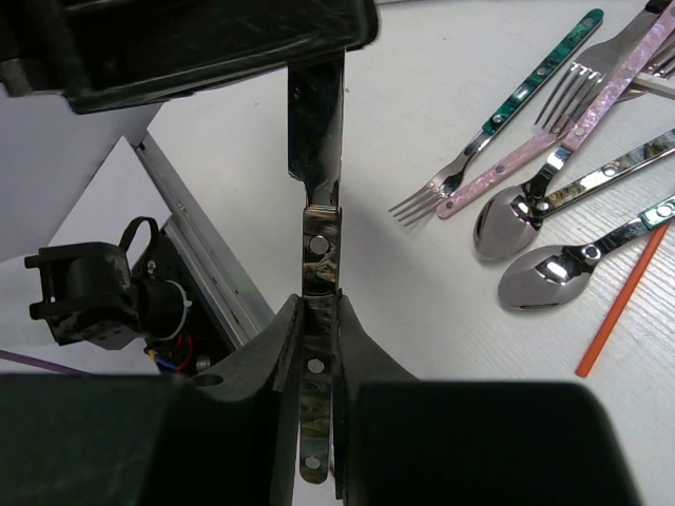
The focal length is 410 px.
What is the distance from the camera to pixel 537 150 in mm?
304

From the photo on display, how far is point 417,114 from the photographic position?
36.9 centimetres

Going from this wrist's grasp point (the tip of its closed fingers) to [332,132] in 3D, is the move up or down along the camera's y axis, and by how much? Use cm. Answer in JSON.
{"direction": "up", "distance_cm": 5.4}

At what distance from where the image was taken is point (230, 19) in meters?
0.110

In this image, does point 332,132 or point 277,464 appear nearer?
point 277,464

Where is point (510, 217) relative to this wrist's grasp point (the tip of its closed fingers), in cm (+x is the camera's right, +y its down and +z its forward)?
(12.9, -4.6, 14.2)

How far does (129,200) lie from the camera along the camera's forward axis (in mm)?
560

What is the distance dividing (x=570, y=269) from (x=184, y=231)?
415 mm

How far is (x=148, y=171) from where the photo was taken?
56.1 cm

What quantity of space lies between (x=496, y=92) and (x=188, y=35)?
0.960 ft

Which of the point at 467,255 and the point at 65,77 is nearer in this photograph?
the point at 65,77

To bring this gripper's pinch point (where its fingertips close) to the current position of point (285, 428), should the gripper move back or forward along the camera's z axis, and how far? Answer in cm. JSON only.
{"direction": "back", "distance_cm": 7.5}

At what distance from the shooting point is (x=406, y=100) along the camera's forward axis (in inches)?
14.85

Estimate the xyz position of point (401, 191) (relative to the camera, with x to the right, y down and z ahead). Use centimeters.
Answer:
(5.6, -6.0, 36.3)

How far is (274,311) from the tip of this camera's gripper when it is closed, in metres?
0.269

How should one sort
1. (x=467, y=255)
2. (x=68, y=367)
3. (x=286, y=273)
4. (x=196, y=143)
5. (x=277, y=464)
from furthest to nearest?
1. (x=68, y=367)
2. (x=196, y=143)
3. (x=286, y=273)
4. (x=467, y=255)
5. (x=277, y=464)

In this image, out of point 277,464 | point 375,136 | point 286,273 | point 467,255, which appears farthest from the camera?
point 286,273

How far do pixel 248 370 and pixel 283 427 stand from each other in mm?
14

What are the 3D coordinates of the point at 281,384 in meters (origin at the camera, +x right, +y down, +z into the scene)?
(-0.010, 0.022, 0.073)

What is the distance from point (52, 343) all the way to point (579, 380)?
415 mm

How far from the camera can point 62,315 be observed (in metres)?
0.324

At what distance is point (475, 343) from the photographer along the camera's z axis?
309 millimetres

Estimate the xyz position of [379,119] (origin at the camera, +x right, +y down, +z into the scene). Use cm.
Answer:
(3.9, -13.2, 38.9)

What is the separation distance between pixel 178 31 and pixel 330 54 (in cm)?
4.2

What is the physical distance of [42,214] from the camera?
61.3cm

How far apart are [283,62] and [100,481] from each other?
0.109 m
